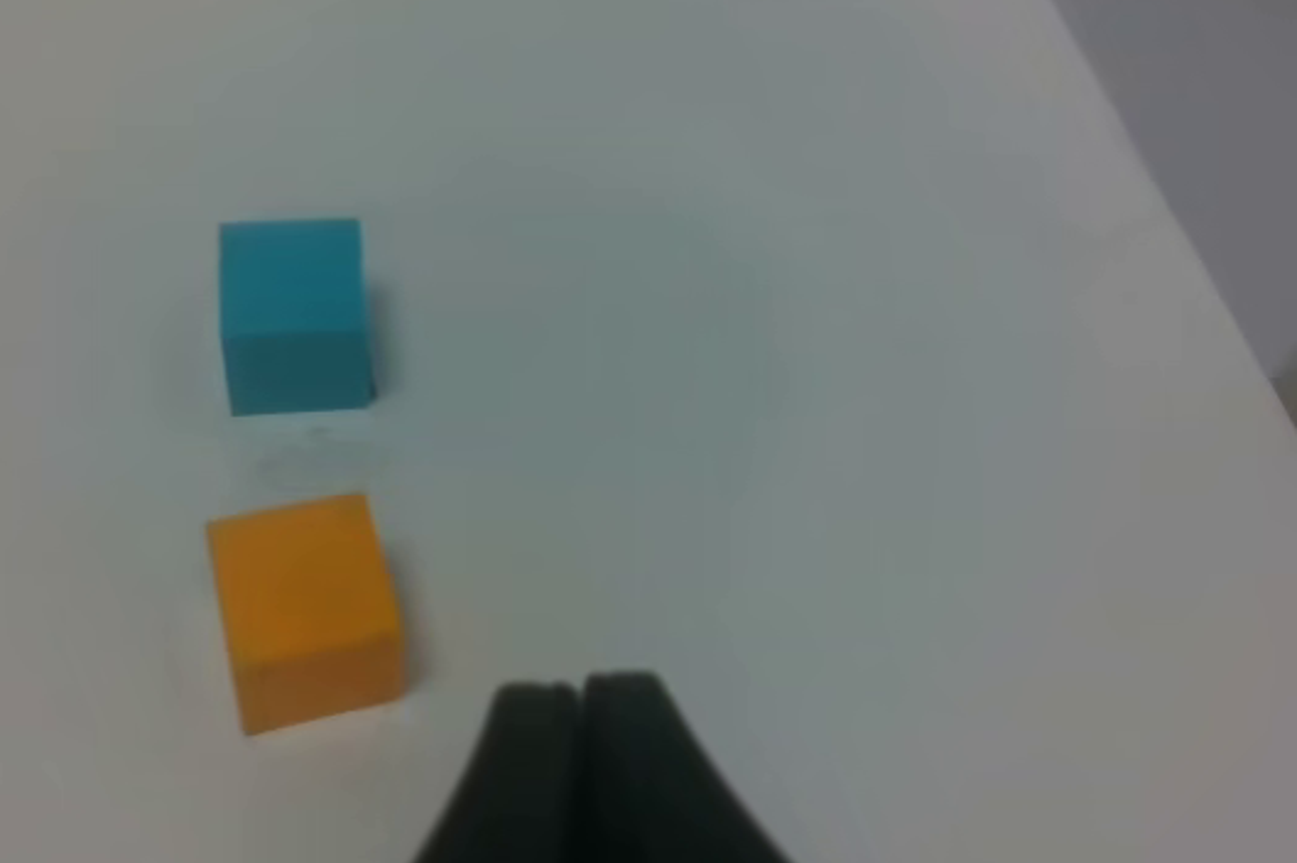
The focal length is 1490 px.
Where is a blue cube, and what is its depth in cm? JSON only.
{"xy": [292, 278], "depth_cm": 42.1}
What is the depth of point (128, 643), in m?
0.392
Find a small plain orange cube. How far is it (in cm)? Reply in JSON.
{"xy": [312, 628], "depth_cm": 35.3}
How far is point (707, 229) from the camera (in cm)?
50.3
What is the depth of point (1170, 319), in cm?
49.4
